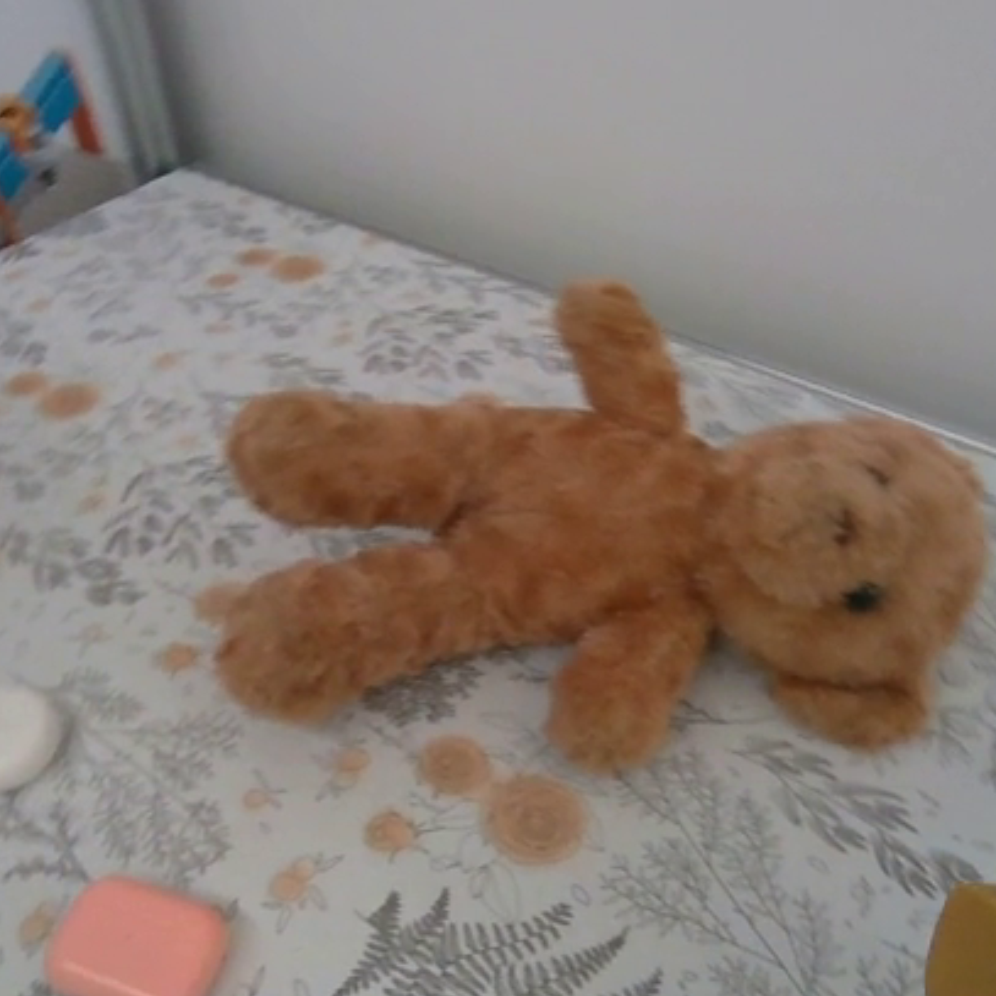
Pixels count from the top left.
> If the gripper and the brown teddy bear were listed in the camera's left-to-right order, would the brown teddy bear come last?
yes
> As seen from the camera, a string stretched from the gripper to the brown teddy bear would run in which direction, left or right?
right
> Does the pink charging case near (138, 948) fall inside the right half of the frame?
no
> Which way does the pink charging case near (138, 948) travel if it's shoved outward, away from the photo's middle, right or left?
left
